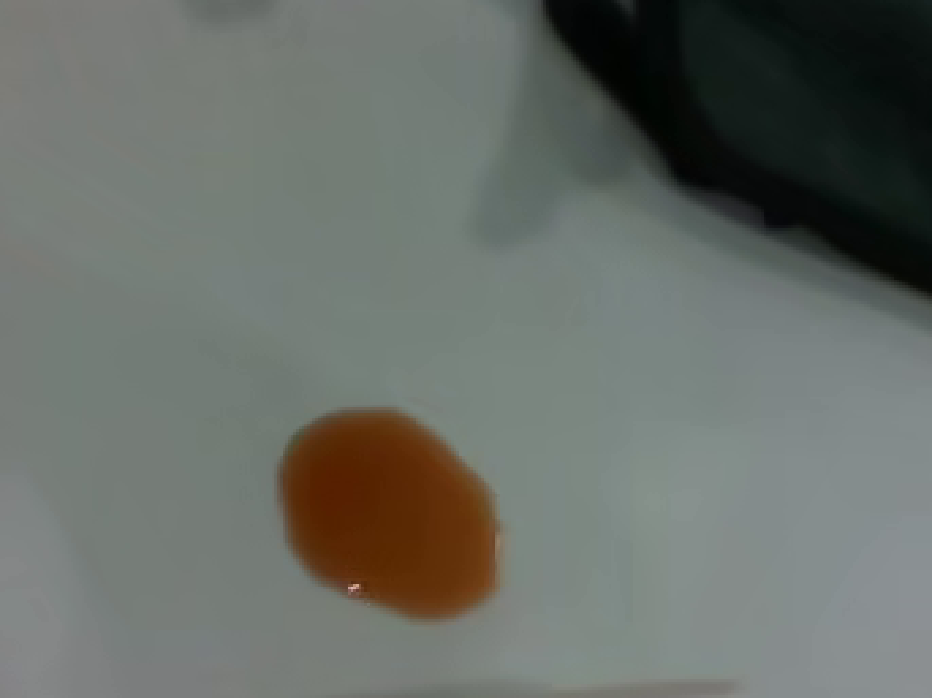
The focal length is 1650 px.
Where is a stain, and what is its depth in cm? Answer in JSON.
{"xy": [387, 514], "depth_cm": 28.1}
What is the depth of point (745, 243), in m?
0.325
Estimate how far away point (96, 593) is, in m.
0.260
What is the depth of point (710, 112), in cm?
31.6
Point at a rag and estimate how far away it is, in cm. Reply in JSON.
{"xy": [865, 42], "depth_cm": 32.6}
